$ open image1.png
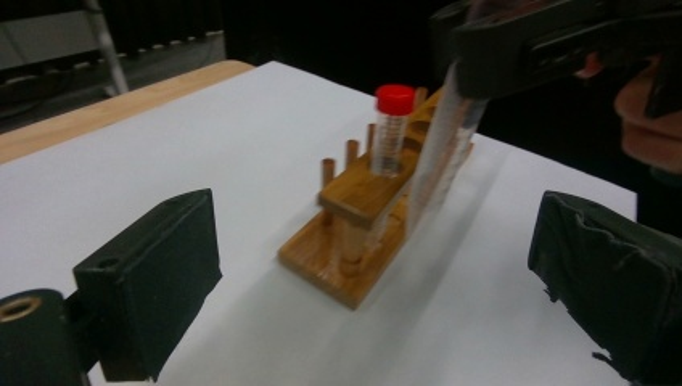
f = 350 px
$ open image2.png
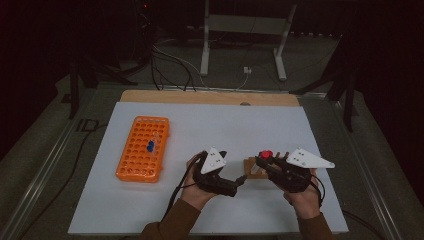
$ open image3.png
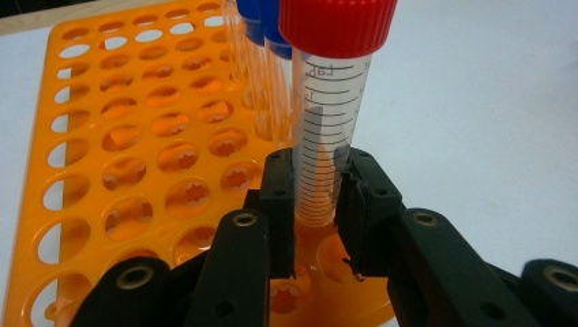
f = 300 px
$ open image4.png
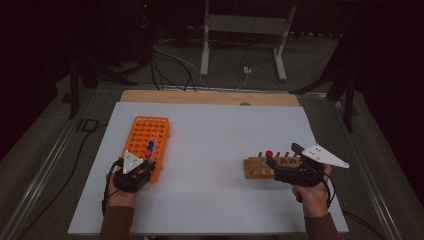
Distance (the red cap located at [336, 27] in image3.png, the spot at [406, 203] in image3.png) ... 14.1 centimetres.
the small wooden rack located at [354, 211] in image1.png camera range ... 18.0 centimetres.
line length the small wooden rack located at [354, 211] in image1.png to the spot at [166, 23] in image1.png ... 237.1 centimetres.
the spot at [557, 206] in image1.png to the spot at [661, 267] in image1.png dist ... 2.3 centimetres.
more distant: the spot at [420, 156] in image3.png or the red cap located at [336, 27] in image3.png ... The spot at [420, 156] in image3.png.
